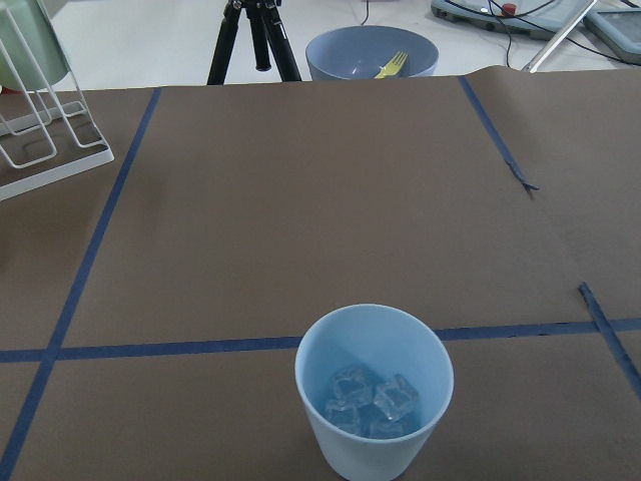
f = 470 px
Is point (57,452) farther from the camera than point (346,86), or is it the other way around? Point (346,86)
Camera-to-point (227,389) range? Approximately 309 millimetres
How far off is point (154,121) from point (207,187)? Approximately 149 millimetres
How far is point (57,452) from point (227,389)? Approximately 106 millimetres
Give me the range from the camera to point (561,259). Approximately 385 millimetres
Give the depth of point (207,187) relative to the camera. Approximately 460 millimetres
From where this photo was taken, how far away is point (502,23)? Approximately 931 millimetres
